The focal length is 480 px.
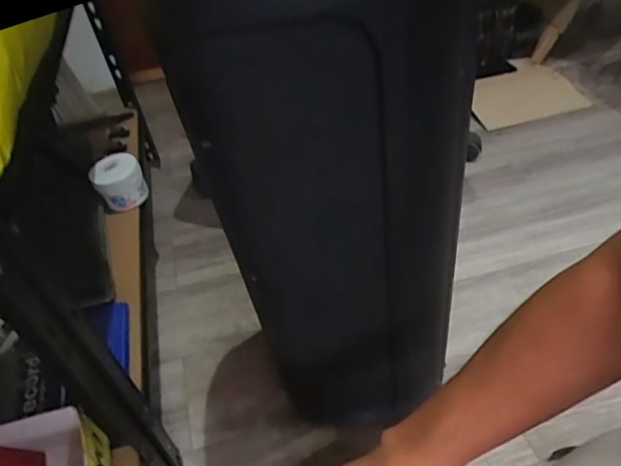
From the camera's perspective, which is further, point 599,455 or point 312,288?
point 312,288

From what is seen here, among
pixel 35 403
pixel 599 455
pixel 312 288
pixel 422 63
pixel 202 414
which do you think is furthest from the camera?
pixel 202 414

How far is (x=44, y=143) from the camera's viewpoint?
2.526 ft

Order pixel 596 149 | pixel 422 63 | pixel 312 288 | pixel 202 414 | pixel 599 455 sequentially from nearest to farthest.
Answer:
pixel 422 63, pixel 599 455, pixel 312 288, pixel 202 414, pixel 596 149

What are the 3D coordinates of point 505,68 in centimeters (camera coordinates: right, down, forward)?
(51.0, -43.0, 126.7)

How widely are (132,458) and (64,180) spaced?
17.70 inches

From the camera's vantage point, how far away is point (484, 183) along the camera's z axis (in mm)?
997

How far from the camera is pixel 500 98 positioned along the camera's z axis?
3.791 feet

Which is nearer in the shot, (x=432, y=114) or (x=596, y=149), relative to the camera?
(x=432, y=114)

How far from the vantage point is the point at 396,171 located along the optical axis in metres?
0.40

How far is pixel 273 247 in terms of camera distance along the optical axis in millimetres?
430

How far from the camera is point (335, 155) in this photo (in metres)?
0.38

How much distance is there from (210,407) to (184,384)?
55 millimetres

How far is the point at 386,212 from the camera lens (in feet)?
1.42

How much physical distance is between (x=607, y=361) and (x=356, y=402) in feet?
1.07

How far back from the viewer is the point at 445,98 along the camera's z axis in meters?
0.34

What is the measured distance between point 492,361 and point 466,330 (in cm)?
40.6

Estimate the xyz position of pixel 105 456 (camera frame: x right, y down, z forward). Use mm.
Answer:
(-206, 224, 487)

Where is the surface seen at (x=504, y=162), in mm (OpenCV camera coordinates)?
(420, -152, 1047)

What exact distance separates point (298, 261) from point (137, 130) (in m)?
0.60

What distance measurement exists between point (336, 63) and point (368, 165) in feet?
0.35

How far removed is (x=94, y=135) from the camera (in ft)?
2.89
